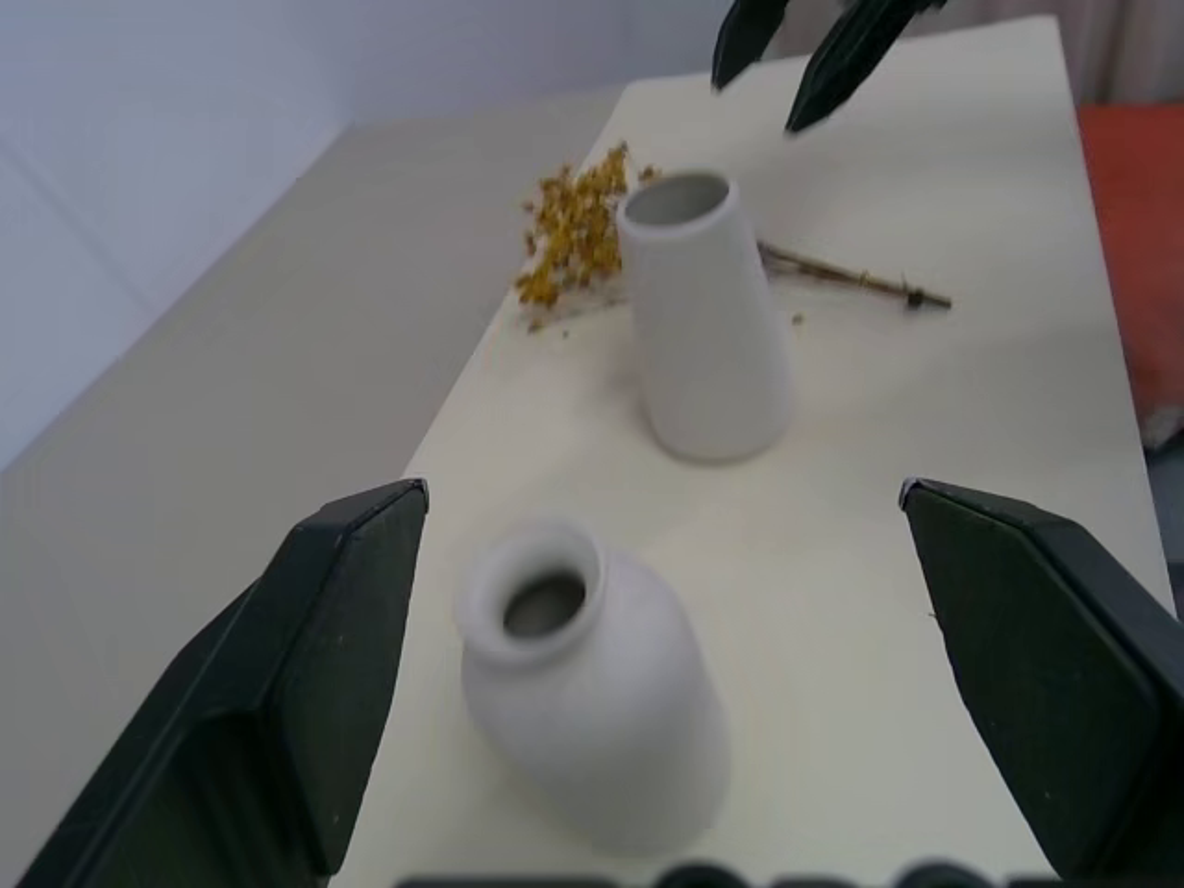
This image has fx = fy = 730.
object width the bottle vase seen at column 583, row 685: 6.8 centimetres.
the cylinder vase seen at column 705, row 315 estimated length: 14.4 centimetres.
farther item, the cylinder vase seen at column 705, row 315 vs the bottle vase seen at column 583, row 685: The cylinder vase.
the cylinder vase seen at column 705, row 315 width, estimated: 6.5 centimetres.
